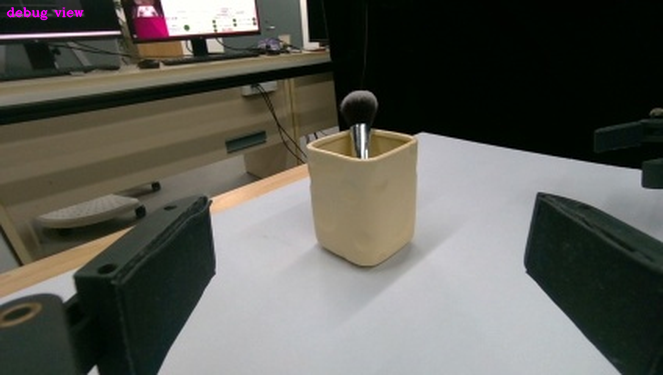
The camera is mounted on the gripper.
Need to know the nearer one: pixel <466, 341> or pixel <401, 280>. It's pixel <466, 341>.
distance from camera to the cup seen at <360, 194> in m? Roughly 0.276 m.
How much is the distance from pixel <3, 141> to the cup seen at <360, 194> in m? About 1.290 m.
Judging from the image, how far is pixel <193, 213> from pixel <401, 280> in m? It's about 0.245 m.
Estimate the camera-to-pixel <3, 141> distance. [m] The camera is 1.037 m from pixel <3, 141>.
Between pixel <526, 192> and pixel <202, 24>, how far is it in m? Straight line: 1.673 m.
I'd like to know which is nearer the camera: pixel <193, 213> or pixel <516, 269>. Pixel <193, 213> is closer to the camera.
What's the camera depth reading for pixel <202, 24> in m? I'd say 1.621 m.
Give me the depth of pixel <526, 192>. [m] The camera is 0.432 m from pixel <526, 192>.
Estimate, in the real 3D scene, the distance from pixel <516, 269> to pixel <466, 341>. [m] That's roughly 0.101 m.
